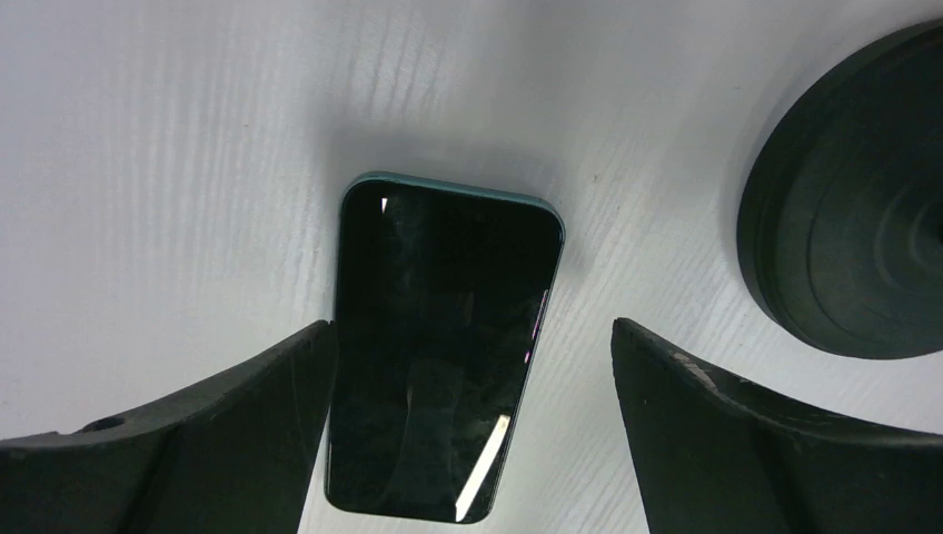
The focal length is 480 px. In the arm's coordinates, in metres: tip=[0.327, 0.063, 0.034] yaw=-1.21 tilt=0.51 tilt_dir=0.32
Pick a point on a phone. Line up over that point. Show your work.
Phone: pixel (449, 247)
Where the gripper would land: (472, 308)
Error right in the picture ≈ -0.008 m
Error up in the picture ≈ 0.022 m
Picture right, in the arm's axes = (cos(yaw), sin(yaw)) = (cos(-1.21), sin(-1.21)) = (0.353, -0.936)
Picture up, in the arm's axes = (-sin(yaw), cos(yaw)) = (0.936, 0.353)
Move = error right · picture right + error up · picture up = -0.008 · (0.353, -0.936) + 0.022 · (0.936, 0.353) = (0.018, 0.015) m
Target = tip + move = (0.327, 0.063) + (0.018, 0.015) = (0.345, 0.078) m
Distance to move = √(0.018² + 0.015²) = 0.023 m
Lined up before the move (within 0.02 m)? 0.023 ≥ 0.02, so no
